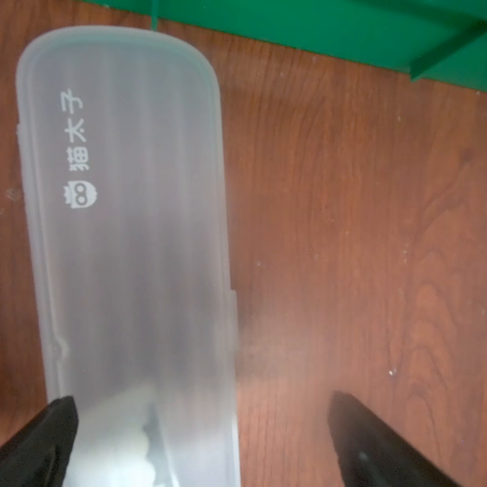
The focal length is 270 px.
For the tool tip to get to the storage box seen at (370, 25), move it 6.6 cm right, 11.4 cm up and 7.2 cm forward.
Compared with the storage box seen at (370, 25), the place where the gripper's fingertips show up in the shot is lower.
